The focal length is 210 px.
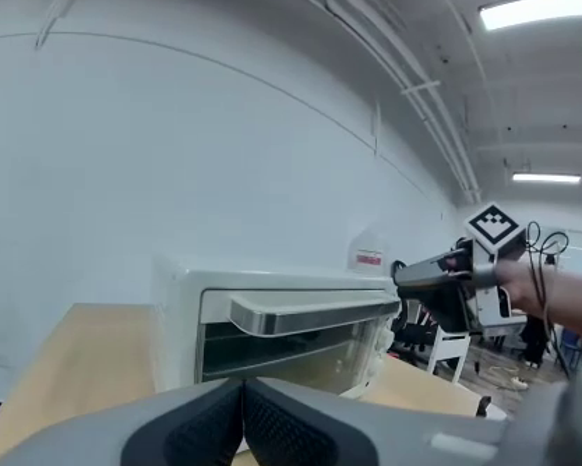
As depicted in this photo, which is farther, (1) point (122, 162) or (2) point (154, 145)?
(2) point (154, 145)

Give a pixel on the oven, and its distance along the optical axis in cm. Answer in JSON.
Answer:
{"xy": [270, 329], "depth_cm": 15.9}

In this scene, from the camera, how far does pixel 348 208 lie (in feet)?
5.918

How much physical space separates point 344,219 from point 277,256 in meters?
0.724

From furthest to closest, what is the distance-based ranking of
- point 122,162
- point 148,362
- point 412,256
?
point 412,256
point 122,162
point 148,362

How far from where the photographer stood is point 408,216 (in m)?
2.627

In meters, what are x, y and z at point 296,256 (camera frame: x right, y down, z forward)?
(0.040, 0.153, 1.430)

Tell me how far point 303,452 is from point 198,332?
13.5 centimetres

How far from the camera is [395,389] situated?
44.1 cm

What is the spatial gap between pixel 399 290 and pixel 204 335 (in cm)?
28.6

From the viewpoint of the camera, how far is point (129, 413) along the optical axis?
4.3 centimetres

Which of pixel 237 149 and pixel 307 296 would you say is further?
pixel 237 149

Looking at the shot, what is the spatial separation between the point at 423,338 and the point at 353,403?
279.6cm

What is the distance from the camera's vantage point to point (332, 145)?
1704mm

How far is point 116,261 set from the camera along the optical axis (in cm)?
73.6

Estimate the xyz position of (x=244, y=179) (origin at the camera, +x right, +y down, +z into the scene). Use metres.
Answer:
(-0.252, -0.312, 1.192)

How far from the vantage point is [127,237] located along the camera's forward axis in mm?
778

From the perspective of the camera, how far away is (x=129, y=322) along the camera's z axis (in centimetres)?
52.6
